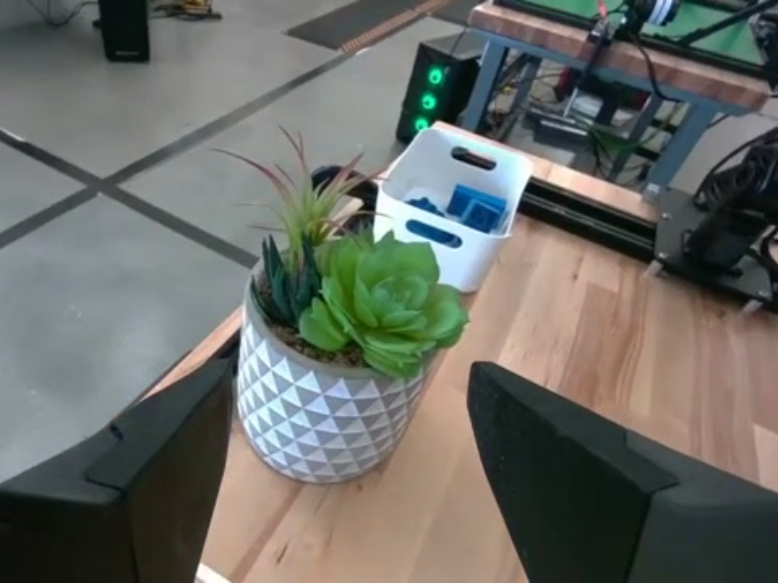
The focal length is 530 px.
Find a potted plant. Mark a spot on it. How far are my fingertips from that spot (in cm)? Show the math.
Where the fingertips would meet: at (361, 388), depth ~ 11.0 cm
Potted plant: at (354, 314), depth ~ 29.0 cm
Ahead = object depth - fingertip depth = 29.0 - 11.0 = 18.0 cm
Right of the fingertips ~ 1.3 cm
Down from the fingertips ~ -0.9 cm
Straight-line distance = sqrt(ahead**2 + right**2 + down**2) = sqrt(18.0**2 + 1.3**2 + (-0.9)**2) = 18.1 cm
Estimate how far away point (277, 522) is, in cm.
35.0
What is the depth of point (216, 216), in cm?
210.1
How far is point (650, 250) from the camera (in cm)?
63.3
